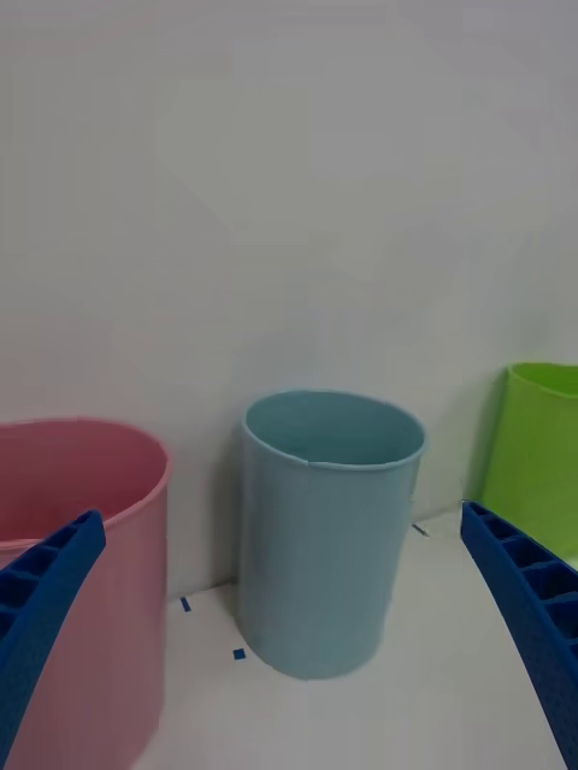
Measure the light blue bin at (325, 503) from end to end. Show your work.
Real size ≈ 26.8 cm
Opposite edges: (327, 677), (335, 392)
Size in pixels = √((335 - 327)² + (677 - 392)²) = 285 px
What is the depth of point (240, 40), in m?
0.365
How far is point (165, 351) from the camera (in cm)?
41.9
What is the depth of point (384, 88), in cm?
43.5
